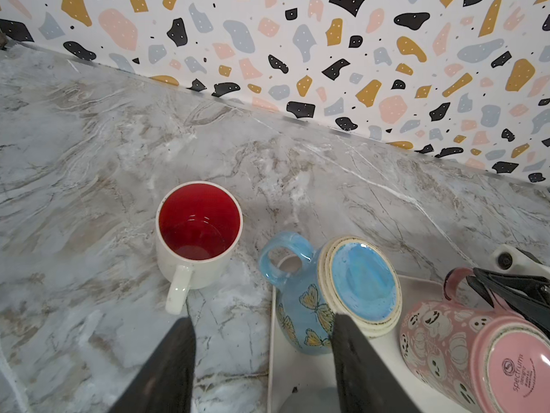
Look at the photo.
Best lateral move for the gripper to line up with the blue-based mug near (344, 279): right.
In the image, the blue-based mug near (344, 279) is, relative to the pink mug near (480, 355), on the left.
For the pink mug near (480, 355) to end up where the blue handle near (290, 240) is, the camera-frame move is 5.6 in left, 2.8 in up and 2.1 in forward.
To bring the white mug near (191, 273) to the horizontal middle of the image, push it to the right.
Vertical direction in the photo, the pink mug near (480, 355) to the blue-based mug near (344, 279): up.
